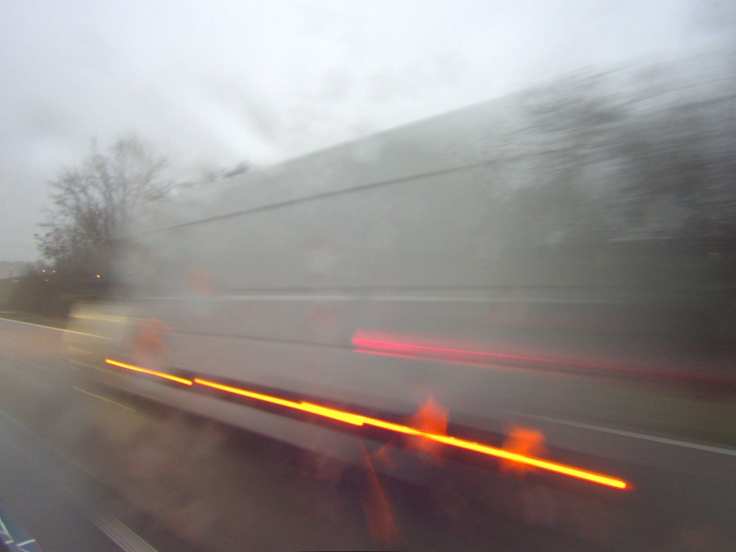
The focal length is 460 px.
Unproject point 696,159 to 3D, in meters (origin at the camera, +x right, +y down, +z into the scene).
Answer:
(1.26, -0.44, 1.81)

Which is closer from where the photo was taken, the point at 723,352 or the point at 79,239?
the point at 723,352

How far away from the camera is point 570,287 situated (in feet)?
6.71

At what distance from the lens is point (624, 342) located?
6.19 feet

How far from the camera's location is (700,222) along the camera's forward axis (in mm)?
1780

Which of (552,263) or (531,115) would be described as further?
(531,115)

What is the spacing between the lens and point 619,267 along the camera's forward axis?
1.93m

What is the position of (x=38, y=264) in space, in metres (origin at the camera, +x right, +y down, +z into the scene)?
(-26.35, -0.92, 35.81)

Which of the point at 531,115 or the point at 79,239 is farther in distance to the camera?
the point at 79,239

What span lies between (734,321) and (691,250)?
28 centimetres

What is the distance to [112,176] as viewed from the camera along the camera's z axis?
110 ft

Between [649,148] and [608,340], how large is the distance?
2.58 ft

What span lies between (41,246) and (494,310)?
38017mm

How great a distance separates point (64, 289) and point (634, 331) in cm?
3633

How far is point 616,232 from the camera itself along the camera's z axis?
195 cm

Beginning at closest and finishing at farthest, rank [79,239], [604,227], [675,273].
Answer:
[675,273]
[604,227]
[79,239]

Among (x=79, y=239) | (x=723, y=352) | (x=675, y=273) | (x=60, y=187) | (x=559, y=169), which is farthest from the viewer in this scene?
(x=60, y=187)

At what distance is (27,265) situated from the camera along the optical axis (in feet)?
119

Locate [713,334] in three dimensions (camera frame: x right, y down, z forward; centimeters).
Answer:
(126, 21, 172)

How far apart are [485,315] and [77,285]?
35191 mm

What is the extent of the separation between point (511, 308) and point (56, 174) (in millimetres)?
40758

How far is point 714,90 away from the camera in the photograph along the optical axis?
181cm

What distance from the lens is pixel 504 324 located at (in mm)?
2223
